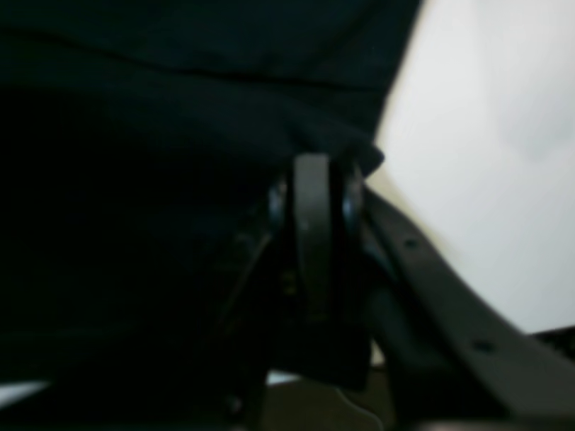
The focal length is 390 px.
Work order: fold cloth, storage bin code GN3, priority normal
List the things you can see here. Dark cloth, pale surface, dark gripper fingers
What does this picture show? A blurry close-up shows dark folded fabric on a pale surface, with dark gripper fingers reaching in from the bottom.
Would you say the surface at column 538, row 193 lies more than 0.35 meters from where the camera is? (Y/N) N
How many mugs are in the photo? There are no mugs in view.
Looking at this photo, would you say the surface at column 549, row 234 is nearer to the camera than the surface at column 178, row 114? (Y/N) N
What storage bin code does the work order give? GN3
Tell me the distance from the camera to the black cloth near column 123, row 64. Tell me briefly. About 0.158 meters from the camera.
